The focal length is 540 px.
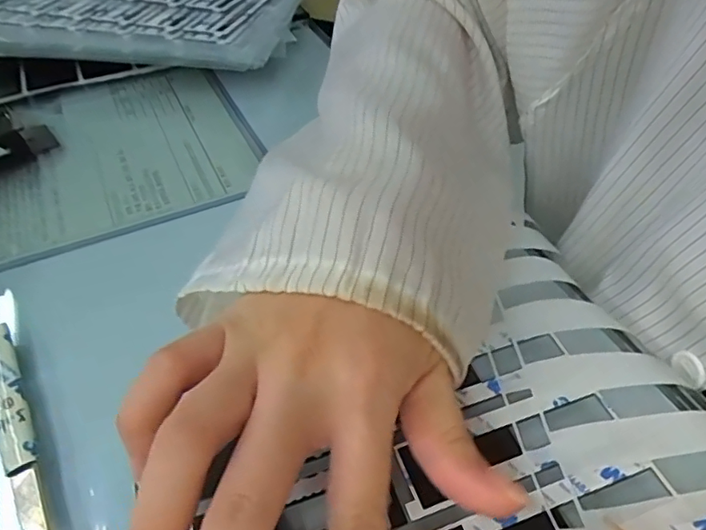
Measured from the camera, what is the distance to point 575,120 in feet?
0.969

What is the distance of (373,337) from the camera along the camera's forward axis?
17.1 centimetres

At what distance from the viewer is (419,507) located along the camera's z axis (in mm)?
189

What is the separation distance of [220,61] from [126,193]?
0.393 ft

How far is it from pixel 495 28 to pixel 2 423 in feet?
0.953

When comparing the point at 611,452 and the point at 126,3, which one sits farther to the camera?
the point at 126,3

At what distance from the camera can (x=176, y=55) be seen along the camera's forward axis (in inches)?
15.60

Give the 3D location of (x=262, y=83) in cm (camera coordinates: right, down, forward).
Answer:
(-7.3, -14.8, 44.7)

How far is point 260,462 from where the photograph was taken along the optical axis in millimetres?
150

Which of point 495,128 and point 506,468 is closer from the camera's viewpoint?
point 506,468

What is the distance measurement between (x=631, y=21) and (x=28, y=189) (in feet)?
1.117

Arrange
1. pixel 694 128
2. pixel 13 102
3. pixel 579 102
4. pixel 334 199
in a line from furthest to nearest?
pixel 13 102 → pixel 579 102 → pixel 694 128 → pixel 334 199

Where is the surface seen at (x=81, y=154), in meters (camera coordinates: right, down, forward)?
(-0.178, -0.073, 0.361)

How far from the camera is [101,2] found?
1.433ft

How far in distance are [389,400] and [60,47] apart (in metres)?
0.380

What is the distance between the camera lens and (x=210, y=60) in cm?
38.1

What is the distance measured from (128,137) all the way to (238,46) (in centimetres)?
9.9

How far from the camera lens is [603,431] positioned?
0.668ft

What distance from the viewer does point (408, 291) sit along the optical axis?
0.594 feet

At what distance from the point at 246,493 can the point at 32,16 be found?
437 millimetres

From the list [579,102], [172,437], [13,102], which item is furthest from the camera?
[13,102]

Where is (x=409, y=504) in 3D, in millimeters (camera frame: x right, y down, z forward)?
(20, 84, 190)

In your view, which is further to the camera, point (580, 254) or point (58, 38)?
point (58, 38)
